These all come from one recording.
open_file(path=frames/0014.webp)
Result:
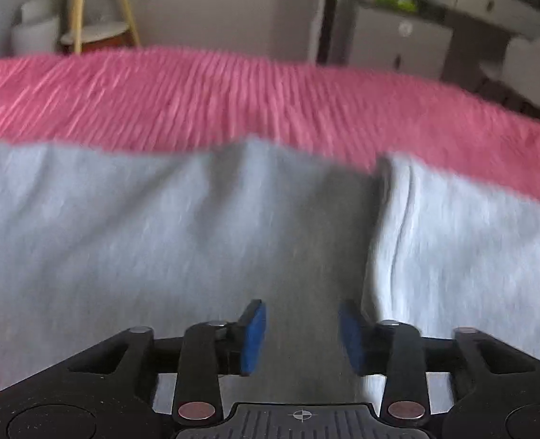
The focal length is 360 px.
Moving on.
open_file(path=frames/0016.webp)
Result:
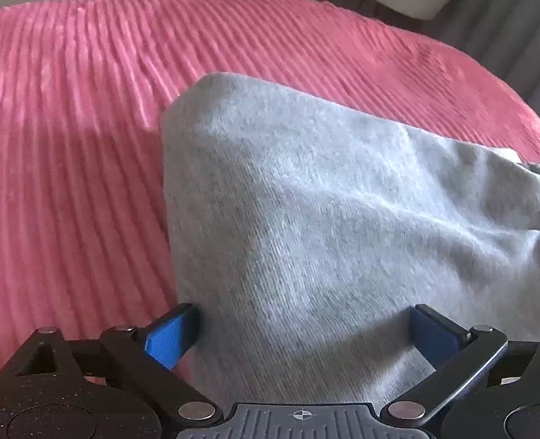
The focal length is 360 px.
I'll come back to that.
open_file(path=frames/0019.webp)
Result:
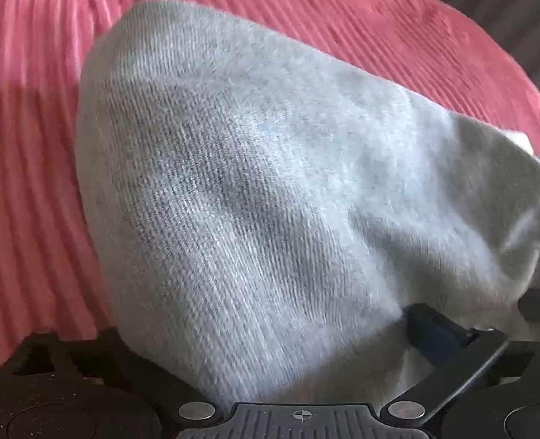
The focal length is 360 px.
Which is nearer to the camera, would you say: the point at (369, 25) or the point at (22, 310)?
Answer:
point at (22, 310)
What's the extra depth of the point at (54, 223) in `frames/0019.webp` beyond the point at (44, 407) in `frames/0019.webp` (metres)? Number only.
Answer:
0.075
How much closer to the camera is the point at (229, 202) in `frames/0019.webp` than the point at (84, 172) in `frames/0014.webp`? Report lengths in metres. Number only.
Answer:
0.176
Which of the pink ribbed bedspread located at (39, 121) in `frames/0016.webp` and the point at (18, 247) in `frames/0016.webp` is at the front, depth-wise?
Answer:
point at (18, 247) in `frames/0016.webp`
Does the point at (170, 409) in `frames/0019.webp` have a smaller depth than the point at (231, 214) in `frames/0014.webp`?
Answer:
Yes
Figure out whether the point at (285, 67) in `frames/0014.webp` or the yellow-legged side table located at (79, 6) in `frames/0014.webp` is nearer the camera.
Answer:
point at (285, 67) in `frames/0014.webp`
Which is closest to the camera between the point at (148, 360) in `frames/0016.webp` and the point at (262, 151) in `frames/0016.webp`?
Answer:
point at (148, 360) in `frames/0016.webp`
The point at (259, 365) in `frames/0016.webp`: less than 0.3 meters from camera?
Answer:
Yes
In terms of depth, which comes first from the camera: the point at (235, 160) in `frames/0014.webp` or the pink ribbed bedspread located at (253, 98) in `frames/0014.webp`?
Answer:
point at (235, 160) in `frames/0014.webp`
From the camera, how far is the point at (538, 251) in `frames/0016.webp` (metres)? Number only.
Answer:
0.183
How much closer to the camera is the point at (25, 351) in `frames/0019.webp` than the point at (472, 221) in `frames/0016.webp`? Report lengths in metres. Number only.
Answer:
0.114
